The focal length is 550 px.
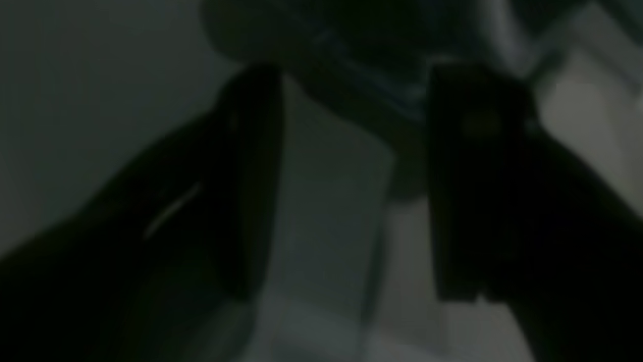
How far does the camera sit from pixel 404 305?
0.415ft

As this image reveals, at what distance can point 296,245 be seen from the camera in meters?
0.120

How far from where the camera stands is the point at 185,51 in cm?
11.2

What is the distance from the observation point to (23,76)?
0.345 ft

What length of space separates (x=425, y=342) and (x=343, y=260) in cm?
2.8

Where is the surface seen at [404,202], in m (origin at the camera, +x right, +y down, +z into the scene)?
(0.019, 0.005, 0.125)

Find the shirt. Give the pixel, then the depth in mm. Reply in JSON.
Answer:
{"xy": [342, 72], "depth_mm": 117}

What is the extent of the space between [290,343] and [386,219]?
0.108 ft

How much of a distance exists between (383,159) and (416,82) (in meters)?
0.019

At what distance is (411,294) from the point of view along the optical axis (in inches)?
4.98

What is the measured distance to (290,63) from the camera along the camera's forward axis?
11.5cm

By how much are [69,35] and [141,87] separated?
0.016 metres

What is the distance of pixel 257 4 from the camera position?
11.3 centimetres

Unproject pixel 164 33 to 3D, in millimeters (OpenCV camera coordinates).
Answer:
(-31, -29, 111)

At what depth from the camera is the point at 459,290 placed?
9.5 centimetres
